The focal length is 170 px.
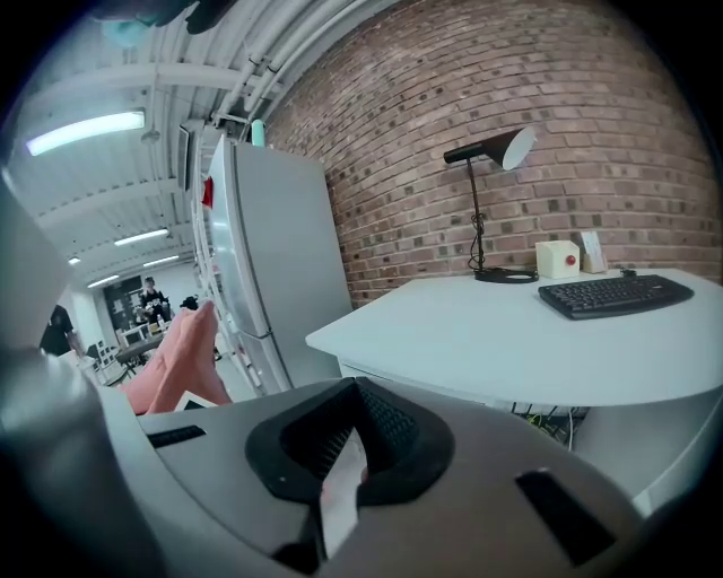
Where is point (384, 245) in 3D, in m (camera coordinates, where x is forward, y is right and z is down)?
(0.790, 0.119, -0.225)

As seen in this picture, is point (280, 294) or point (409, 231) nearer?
point (280, 294)

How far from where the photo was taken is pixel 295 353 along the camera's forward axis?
663mm

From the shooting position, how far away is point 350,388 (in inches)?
3.89

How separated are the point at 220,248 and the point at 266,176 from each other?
1.206ft

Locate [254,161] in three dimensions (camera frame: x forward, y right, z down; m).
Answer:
(0.519, -0.420, -0.525)

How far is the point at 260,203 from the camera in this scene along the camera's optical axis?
558 mm

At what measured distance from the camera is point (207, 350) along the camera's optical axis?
0.495 meters

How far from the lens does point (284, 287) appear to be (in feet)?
2.102

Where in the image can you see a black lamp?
(487,149)

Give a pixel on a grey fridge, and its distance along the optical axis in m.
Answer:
(271,272), 0.600 m

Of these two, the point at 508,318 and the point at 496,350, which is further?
the point at 508,318

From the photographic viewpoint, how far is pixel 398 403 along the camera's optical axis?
0.076m

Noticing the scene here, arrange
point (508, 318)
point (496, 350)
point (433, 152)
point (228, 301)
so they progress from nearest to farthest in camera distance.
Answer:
point (496, 350) < point (508, 318) < point (433, 152) < point (228, 301)

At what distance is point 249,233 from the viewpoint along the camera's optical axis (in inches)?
20.91

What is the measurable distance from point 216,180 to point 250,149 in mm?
185

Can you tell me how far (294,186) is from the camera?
2.206 ft

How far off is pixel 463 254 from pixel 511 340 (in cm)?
50.2

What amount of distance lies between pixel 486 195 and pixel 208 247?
4.453 feet
